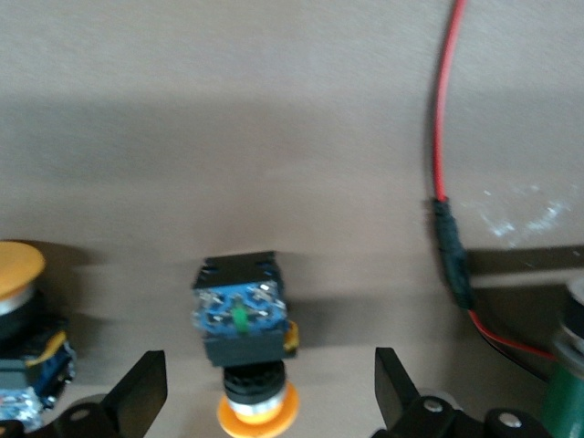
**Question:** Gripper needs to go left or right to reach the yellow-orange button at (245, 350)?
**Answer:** The side of the gripper that the yellow-orange button at (245, 350) is on is the left.

